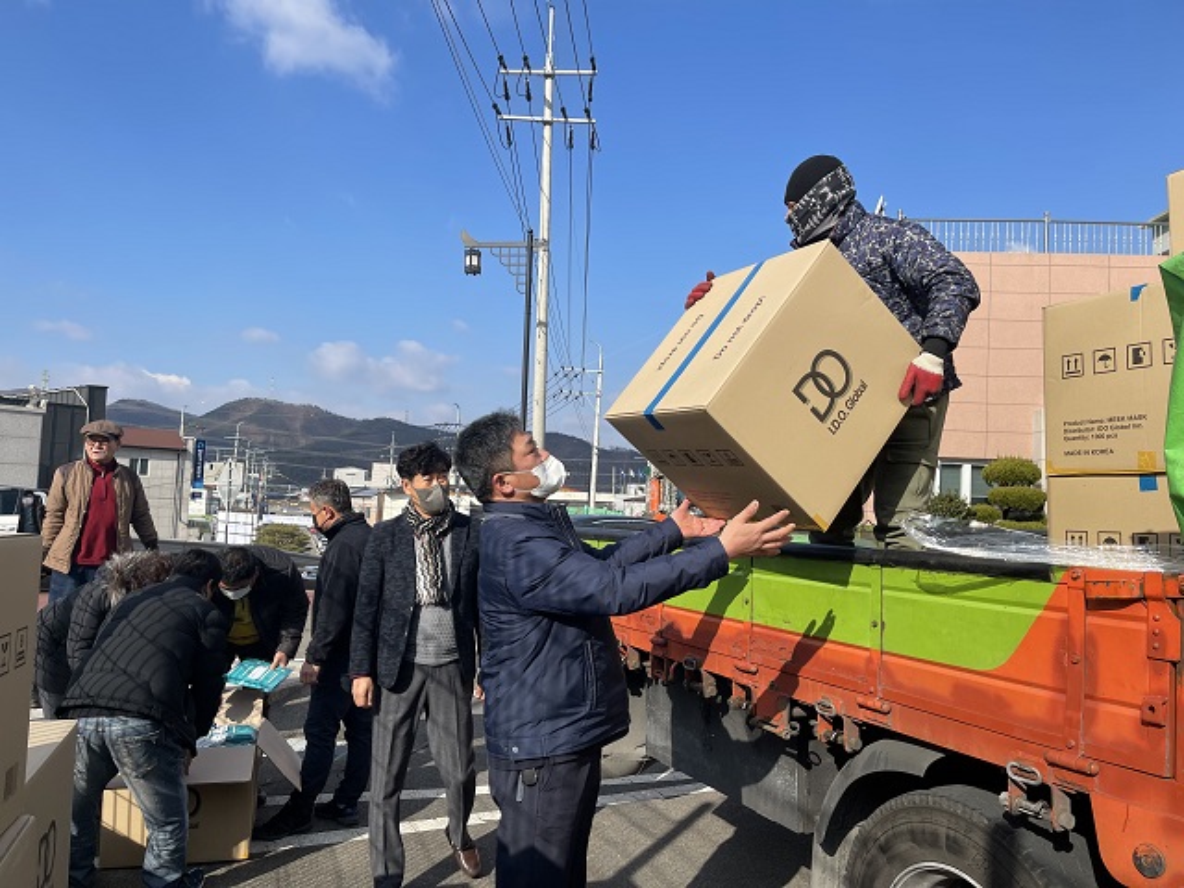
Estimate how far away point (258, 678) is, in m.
4.998
